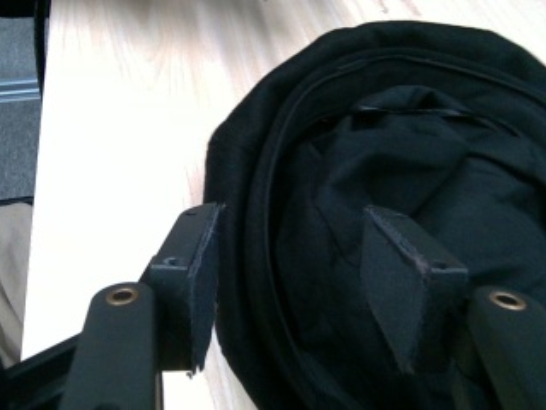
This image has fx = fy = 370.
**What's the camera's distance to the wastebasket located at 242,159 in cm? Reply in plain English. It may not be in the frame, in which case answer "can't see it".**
can't see it

**need distance the hat located at 420,171 to the point at 500,82
(Unit: cm) Reply in plain English. It may not be in the frame, in which case answer "can't see it".**
The hat located at 420,171 and the point at 500,82 sit about 8.1 centimeters from each other.

**How much distance separates the camera from the point at 499,72 in cm? Reply in plain English.**
In this image, the depth of the point at 499,72 is roughly 21.4 centimeters.

